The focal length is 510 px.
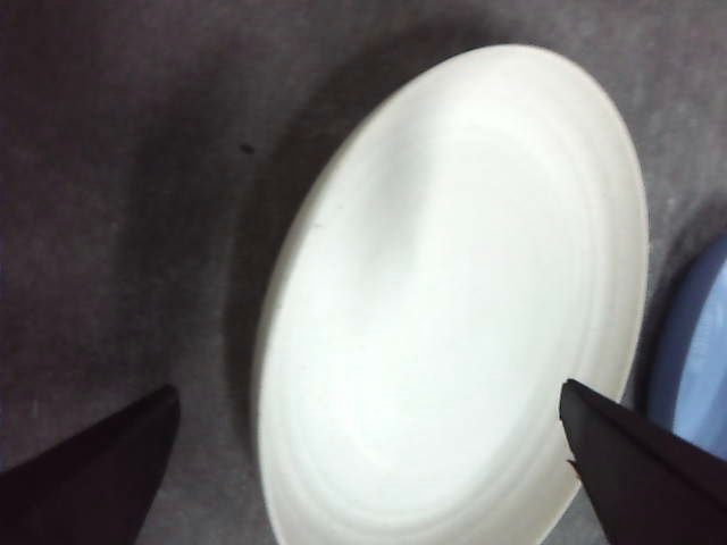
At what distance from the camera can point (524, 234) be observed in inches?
8.75

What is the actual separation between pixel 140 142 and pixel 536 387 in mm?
203

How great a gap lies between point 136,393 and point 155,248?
3.7 cm

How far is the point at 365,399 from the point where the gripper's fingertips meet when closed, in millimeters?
59

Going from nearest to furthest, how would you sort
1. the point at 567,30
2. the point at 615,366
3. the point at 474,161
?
1. the point at 474,161
2. the point at 567,30
3. the point at 615,366

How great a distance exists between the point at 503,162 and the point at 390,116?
0.242ft

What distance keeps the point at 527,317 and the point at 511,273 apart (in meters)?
0.026

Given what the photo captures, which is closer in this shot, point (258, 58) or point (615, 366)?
point (258, 58)

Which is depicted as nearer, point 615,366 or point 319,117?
point 319,117

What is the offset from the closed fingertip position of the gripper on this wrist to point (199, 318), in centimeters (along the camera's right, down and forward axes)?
(-4.7, -1.7, 1.5)

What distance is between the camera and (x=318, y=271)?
0.514 ft

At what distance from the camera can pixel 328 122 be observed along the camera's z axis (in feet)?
0.504

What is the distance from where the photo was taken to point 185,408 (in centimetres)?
14.0

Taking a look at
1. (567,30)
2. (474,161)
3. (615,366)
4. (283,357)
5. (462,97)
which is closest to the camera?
(283,357)

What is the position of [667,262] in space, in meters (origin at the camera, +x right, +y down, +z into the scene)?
(0.182, -0.006, 0.320)

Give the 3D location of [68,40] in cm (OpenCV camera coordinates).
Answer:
(-6.5, -5.0, 11.1)

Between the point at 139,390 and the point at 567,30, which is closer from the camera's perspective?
the point at 139,390

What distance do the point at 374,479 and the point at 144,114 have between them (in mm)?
141

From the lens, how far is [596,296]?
0.874ft

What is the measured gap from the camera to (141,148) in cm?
12.3

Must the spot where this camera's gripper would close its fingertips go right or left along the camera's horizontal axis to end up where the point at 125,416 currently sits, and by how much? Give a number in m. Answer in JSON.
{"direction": "left", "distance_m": 0.051}

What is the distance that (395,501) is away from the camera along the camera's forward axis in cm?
19.7

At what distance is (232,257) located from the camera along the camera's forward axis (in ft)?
0.464

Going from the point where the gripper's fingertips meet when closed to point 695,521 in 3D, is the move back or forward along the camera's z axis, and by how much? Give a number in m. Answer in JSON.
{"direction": "back", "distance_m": 0.046}

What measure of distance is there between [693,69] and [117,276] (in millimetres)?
329

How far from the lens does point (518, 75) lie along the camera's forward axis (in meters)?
0.178

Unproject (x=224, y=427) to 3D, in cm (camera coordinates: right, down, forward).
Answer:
(-4.2, 4.4, 14.8)
